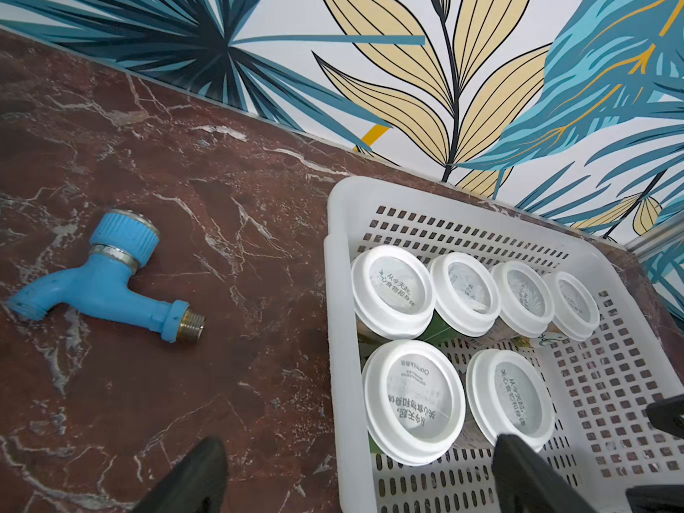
the blue fitting sideways distance from gripper (meters; use signs: + is right):
-0.168
the blue fitting depth from viewpoint (meters):
0.222
